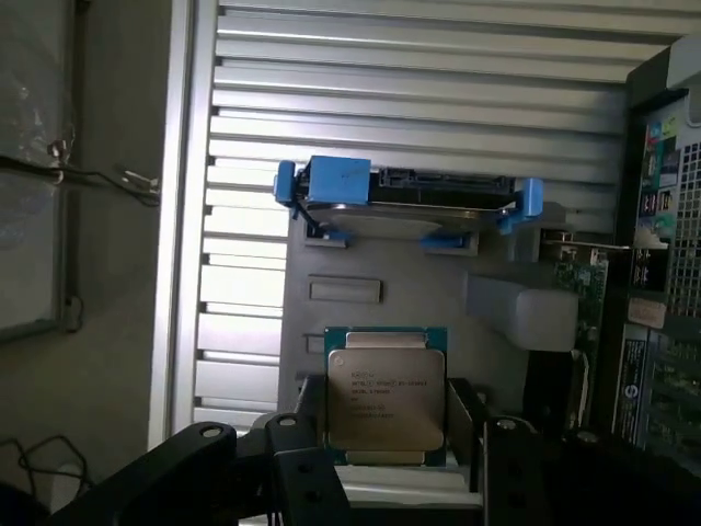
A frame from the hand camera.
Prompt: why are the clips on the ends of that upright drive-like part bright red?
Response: they're actually blue, not red.

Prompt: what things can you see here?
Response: i can see a processor chip, black gripper fingers, a part with blue ends, a grey panel, a ribbed metallic surface, some computer hardware and a few cables.

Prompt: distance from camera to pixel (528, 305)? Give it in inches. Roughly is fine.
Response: 8 inches

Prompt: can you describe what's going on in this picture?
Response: a dark gripper at the bottom of the view has a square chip with a metal lid between its fingers. behind it is a grey panel with a blue-ended computer part, over a ribbed silvery surface. more electronics sit along the right side, and some cables are on the left.

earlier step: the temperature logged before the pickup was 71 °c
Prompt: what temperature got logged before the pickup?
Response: it was logged as 71 °c.

